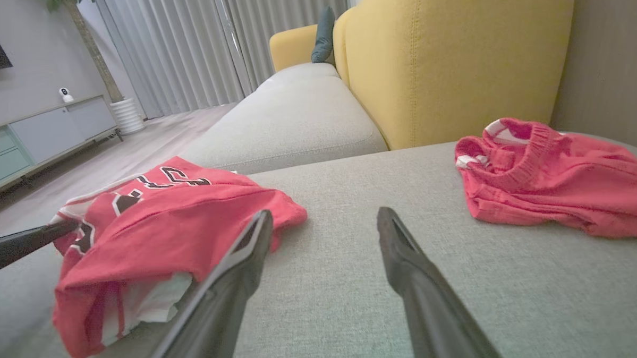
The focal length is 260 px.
From where this photo was taken, how far away is the garment at x=155, y=222? 0.18 meters
Range to the yellow backrest at x=449, y=52? 0.46 meters
does the surface at x=197, y=47 exceed 1 meter in distance from the camera
Reply YES or NO. YES
What's the camera depth reading for the surface at x=543, y=9? 0.42 meters
The surface at x=173, y=69 is how far from the camera? 3.58 meters
Distance of the surface at x=176, y=117 from the lens? 3.57 meters
Which is further into the scene, the surface at x=345, y=30 or the surface at x=56, y=31? the surface at x=56, y=31
What is the Euclidean distance between the surface at x=543, y=9 and the yellow backrest at x=449, y=52? 0.16 meters
